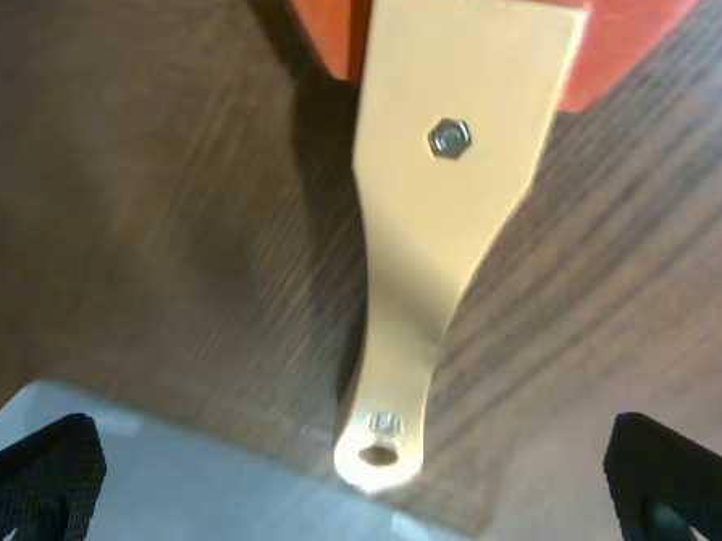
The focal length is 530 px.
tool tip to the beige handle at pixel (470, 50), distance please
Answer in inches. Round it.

3

